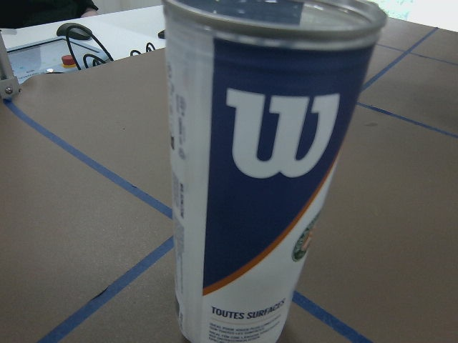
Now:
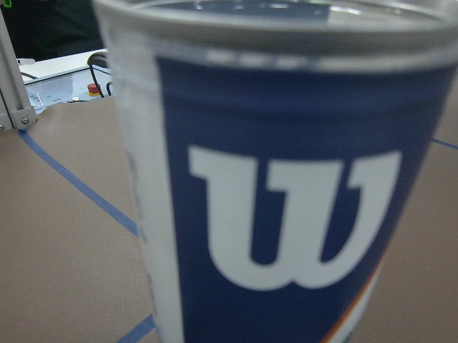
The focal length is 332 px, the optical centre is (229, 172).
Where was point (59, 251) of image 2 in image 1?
[63, 206]
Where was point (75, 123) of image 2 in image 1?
[59, 94]
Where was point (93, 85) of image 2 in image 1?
[67, 57]
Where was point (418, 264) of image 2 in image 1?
[369, 210]
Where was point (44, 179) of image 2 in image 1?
[37, 145]
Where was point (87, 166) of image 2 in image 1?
[77, 133]
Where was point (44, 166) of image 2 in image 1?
[35, 133]
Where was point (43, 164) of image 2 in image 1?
[33, 132]
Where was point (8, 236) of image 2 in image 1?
[13, 194]
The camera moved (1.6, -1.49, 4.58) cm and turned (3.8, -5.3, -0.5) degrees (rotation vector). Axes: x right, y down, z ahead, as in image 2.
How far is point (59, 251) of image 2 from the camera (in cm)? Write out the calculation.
Same point in image 1: (63, 206)
Lens distortion: small
Corrected for the turn = (63, 206) rotated by (-3.8, 5.3, 0.5) degrees = (98, 225)
Disparity in x = 98 - 59 = 39 px
Pixels from centre = 98 - 229 = -131 px
Depth = (focal length * move right - pixels from centre * move ahead) / disparity = (332 * 1.6 - (-131) * 4.58) / 39 = (531.2 - (-599.98)) / 39 = 1131.18 / 39 = 29.0 cm
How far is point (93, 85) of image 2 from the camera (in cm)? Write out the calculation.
Same point in image 1: (67, 57)
Lens distortion: small
Corrected for the turn = (67, 57) rotated by (-3.8, 5.3, 0.5) degrees = (107, 84)
Disparity in x = 107 - 93 = 14 px
Pixels from centre = 107 - 229 = -122 px
Depth = (focal length * move right - pixels from centre * move ahead) / disparity = (332 * 1.6 - (-122) * 4.58) / 14 = (531.2 - (-558.76)) / 14 = 1089.96 / 14 = 77.9 cm
